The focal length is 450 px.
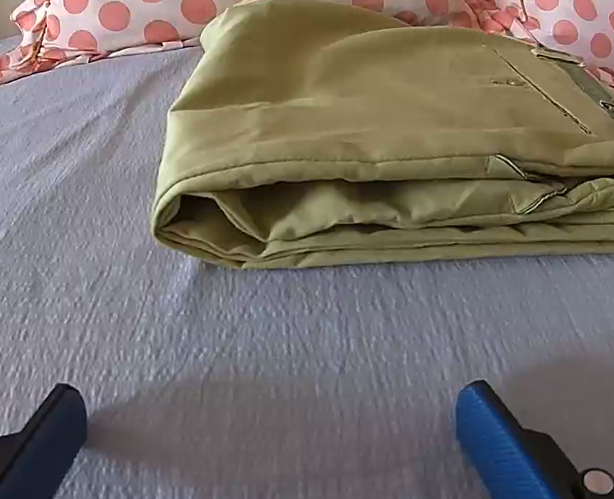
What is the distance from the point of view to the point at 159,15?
1.027 ft

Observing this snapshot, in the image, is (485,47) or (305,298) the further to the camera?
(485,47)

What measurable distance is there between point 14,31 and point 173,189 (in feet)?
1.917

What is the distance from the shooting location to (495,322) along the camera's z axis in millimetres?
135

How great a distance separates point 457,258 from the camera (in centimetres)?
15.5

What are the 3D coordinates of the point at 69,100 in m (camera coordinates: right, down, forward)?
(-0.156, -0.102, 0.254)

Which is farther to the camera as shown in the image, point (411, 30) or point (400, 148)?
point (411, 30)

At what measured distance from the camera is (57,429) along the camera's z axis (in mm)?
84

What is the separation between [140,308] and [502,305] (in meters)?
0.119

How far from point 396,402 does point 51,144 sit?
214 millimetres

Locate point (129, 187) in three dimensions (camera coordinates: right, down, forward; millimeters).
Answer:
(-75, -27, 177)

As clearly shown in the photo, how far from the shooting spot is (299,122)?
169 millimetres

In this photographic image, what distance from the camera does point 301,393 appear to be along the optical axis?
0.375 feet

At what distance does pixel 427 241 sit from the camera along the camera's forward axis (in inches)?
5.87

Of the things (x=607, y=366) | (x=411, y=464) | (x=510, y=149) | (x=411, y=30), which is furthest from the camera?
(x=411, y=30)

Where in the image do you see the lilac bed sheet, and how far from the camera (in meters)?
[58, 304], 0.129 meters

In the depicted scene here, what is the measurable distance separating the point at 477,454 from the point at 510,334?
0.050 metres

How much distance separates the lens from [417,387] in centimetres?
11.7

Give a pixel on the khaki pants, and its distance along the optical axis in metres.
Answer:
(406,144), 0.145 metres
